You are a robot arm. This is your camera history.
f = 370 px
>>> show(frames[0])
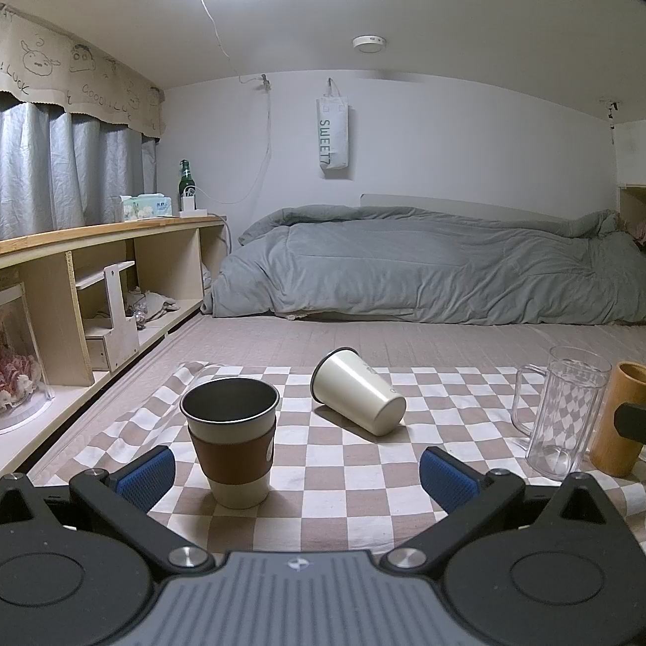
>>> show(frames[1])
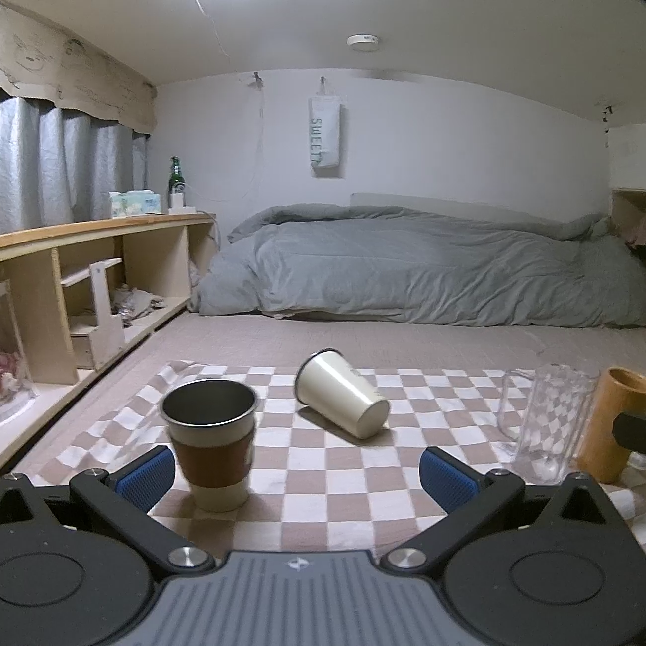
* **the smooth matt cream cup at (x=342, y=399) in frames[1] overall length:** 0.124 m
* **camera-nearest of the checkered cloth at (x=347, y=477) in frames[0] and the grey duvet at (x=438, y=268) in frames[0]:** The checkered cloth
